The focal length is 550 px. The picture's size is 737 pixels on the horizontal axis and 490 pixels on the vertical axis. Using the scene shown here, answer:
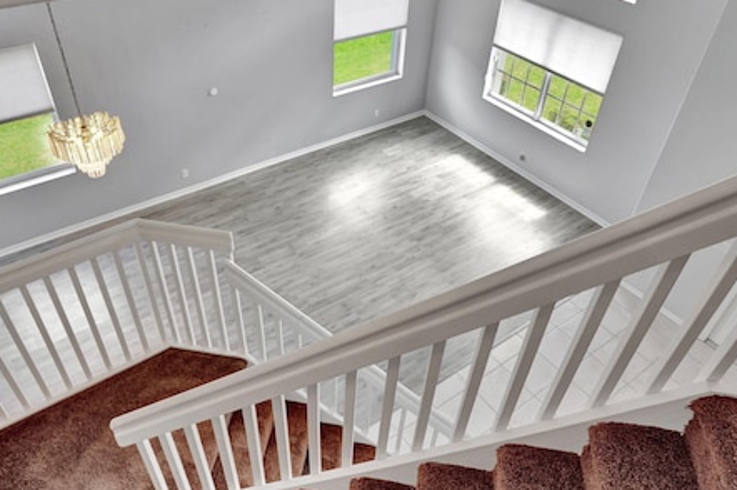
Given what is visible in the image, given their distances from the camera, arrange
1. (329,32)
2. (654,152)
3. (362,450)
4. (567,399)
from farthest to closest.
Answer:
1. (329,32)
2. (654,152)
3. (567,399)
4. (362,450)

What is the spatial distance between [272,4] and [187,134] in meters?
1.66

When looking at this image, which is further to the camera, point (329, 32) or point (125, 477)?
point (329, 32)

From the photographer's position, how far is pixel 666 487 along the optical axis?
1.24 meters

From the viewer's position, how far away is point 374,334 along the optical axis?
1295 mm

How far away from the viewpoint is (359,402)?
13.9 ft

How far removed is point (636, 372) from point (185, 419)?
12.6 ft

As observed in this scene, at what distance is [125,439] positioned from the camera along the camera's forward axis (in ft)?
5.93

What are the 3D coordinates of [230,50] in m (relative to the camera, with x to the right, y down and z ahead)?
(-1.45, -2.06, 5.71)

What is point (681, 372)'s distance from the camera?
3861mm

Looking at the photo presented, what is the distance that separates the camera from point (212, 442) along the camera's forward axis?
9.22 feet

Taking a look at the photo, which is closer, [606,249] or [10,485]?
[606,249]

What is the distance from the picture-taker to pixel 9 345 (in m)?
4.62

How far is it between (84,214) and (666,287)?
19.2ft

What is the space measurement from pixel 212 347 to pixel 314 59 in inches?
167

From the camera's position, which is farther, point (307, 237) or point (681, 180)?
point (307, 237)

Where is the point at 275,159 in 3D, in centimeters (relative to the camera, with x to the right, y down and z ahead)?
(-115, -108, 677)

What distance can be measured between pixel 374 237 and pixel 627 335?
15.0 feet

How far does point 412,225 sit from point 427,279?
813 millimetres

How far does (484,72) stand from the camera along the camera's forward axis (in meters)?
6.65

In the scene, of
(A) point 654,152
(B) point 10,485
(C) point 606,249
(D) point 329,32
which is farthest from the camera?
(D) point 329,32

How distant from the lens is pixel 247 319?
16.0ft

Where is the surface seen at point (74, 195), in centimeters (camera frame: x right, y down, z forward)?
(-296, -50, 554)
